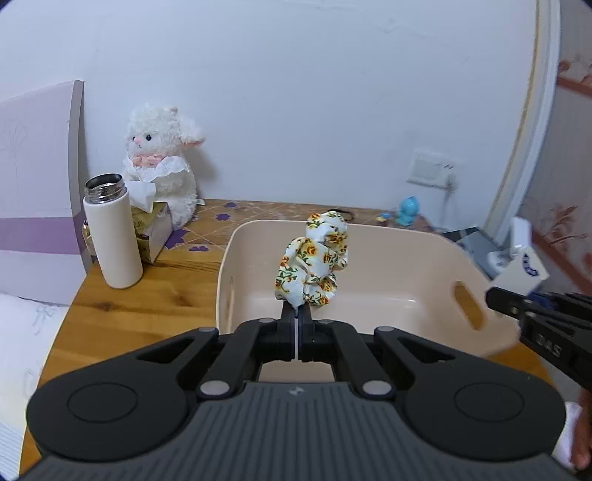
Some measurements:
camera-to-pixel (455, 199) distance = 73.0 cm
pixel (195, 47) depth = 41.6 cm
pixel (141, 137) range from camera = 40.2 cm
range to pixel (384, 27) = 43.9 cm
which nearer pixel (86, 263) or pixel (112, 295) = pixel (112, 295)
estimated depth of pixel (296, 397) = 5.7 cm
